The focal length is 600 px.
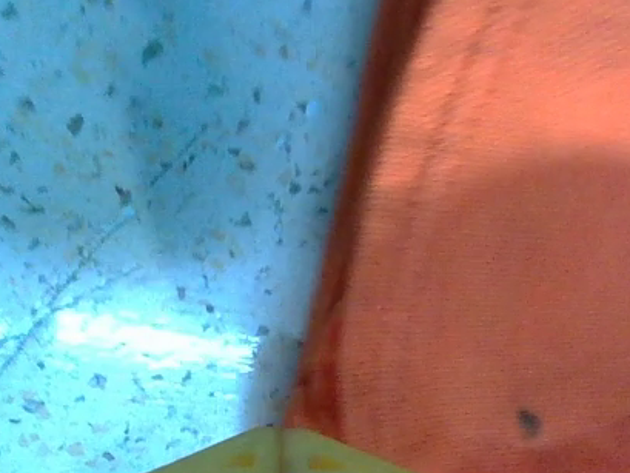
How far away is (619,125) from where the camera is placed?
0.444ft

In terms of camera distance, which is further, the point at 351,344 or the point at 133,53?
the point at 351,344

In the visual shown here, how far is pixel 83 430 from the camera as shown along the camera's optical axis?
0.126 meters

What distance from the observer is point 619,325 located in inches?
6.03

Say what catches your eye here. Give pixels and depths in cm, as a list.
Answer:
- t-shirt (519, 228): 13.7 cm

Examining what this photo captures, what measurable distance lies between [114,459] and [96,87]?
0.267ft

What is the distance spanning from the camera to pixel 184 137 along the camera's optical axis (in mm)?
111

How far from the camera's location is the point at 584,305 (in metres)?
0.148

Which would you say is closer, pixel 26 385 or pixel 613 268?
pixel 26 385

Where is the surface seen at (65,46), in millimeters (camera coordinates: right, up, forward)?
(-43, 32, 99)

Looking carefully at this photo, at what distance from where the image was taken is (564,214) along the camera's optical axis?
0.139 meters

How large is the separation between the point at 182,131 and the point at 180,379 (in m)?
0.054

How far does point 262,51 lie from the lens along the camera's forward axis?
109 millimetres

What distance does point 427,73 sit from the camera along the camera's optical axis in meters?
0.116

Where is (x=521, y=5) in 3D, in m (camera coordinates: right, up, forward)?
(0.039, 0.044, 0.117)

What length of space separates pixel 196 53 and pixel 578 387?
0.399ft

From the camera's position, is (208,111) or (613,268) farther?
(613,268)

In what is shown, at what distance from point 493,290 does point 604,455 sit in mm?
59
